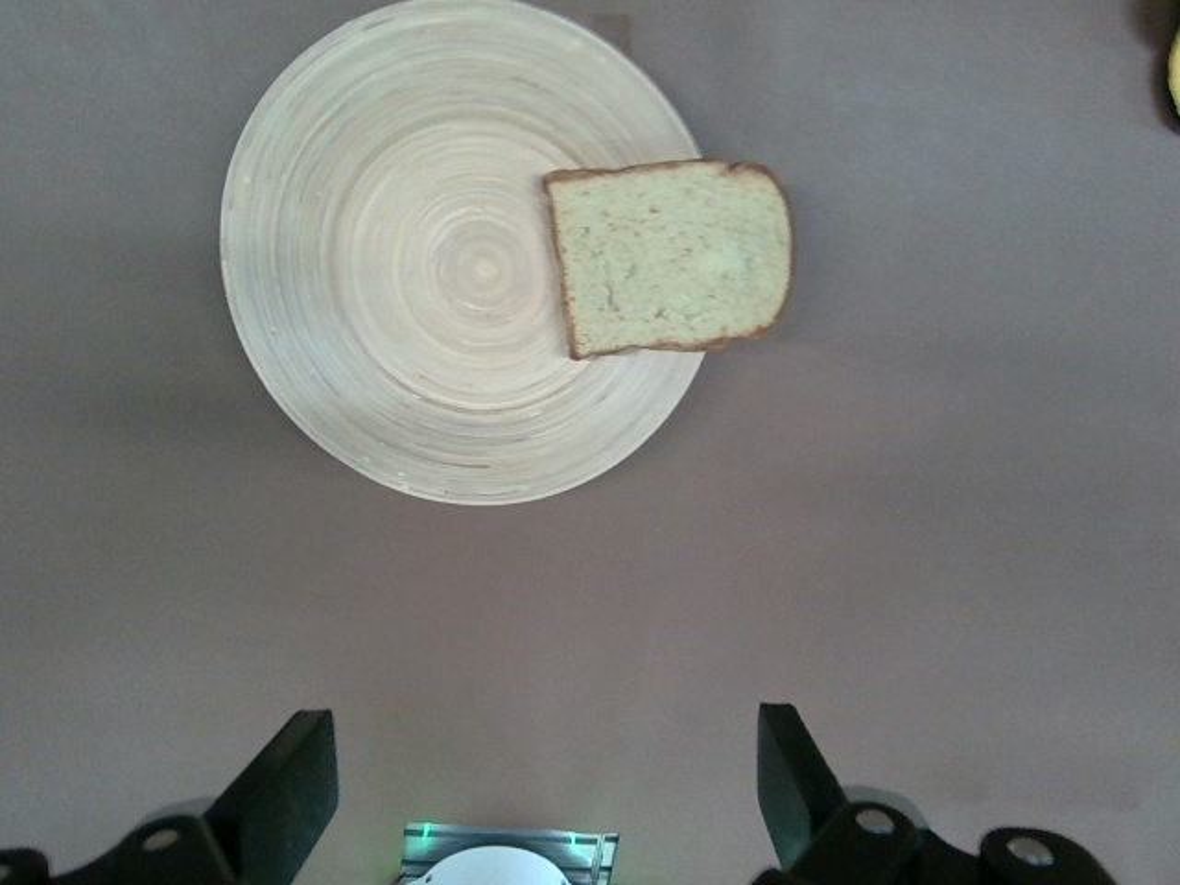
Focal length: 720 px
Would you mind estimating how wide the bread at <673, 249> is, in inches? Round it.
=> 5 in
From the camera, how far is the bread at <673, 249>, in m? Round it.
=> 0.42 m
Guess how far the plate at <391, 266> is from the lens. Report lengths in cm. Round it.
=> 46 cm
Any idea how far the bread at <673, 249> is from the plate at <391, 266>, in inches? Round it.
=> 7 in
